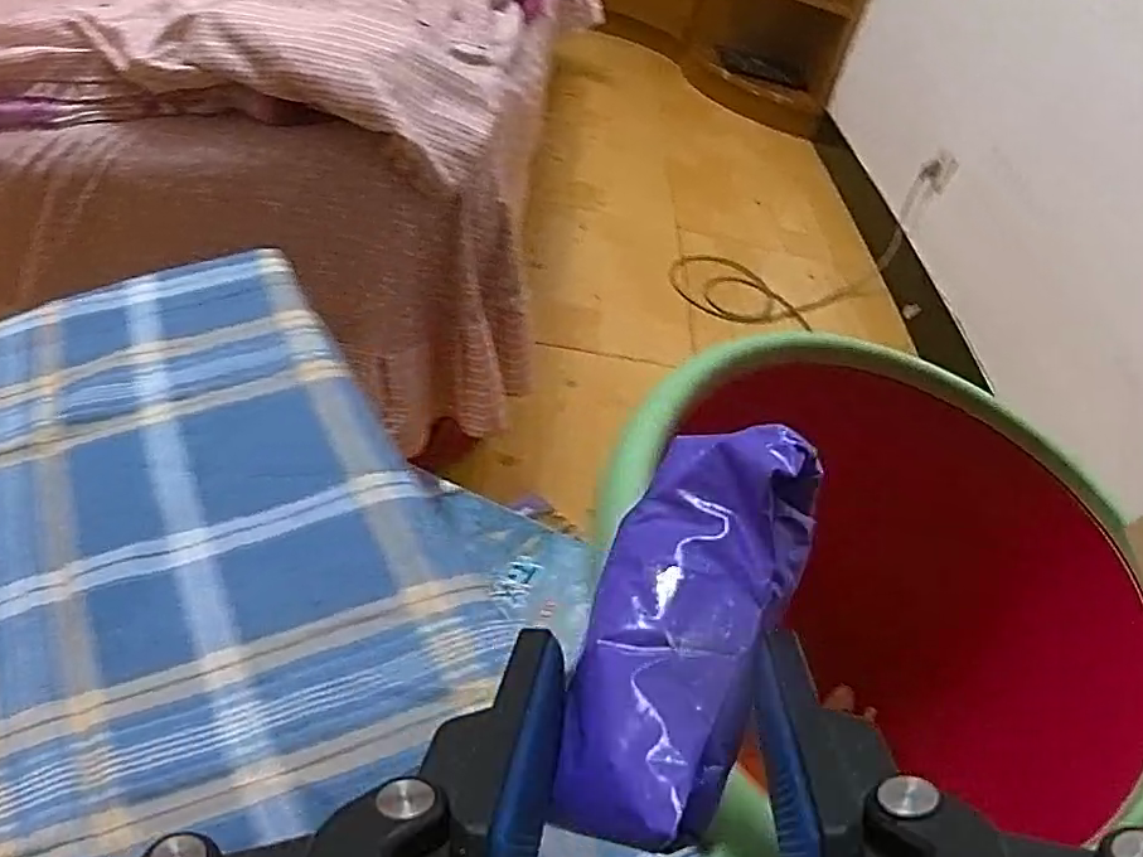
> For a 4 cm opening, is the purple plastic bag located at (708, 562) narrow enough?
yes
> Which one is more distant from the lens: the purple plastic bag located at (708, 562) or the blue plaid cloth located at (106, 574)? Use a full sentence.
Out of the purple plastic bag located at (708, 562) and the blue plaid cloth located at (106, 574), the one further from the camera is the blue plaid cloth.
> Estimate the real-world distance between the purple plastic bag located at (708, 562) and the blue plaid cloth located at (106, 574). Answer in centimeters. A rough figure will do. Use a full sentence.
The distance separating the purple plastic bag located at (708, 562) and the blue plaid cloth located at (106, 574) is roughly 20 cm.
